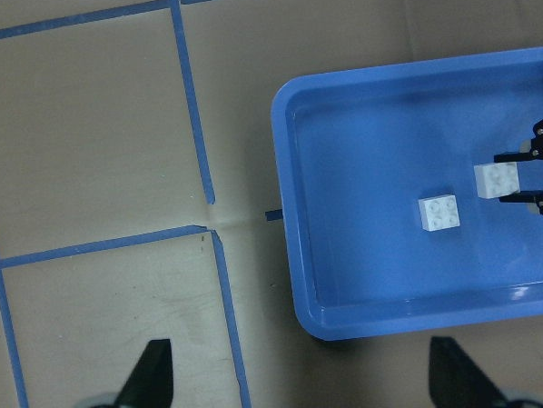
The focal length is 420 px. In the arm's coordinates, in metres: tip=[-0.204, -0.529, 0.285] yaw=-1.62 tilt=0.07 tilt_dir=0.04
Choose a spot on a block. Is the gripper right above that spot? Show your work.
Block: at (438, 210)
Going straight down, the gripper lands at: (284, 240)
Gap right in the picture ≈ 0.157 m
Gap up in the picture ≈ 0.028 m
Picture right, in the arm's axes = (cos(yaw), sin(yaw)) = (cos(-1.62), sin(-1.62)) = (-0.049, -0.999)
Picture up, in the arm's axes = (-sin(yaw), cos(yaw)) = (0.999, -0.049)
Move = gap right × picture right + gap up × picture up = 0.157 × (-0.049, -0.999) + 0.028 × (0.999, -0.049) = (0.020, -0.158) m
New position = tip + move = (-0.204, -0.529) + (0.020, -0.158) = (-0.184, -0.687) m
Length of the move = √(0.020² + (-0.158)²) = 0.159 m
Lined up (within 0.02 m)? 0.159 ≥ 0.02, so no
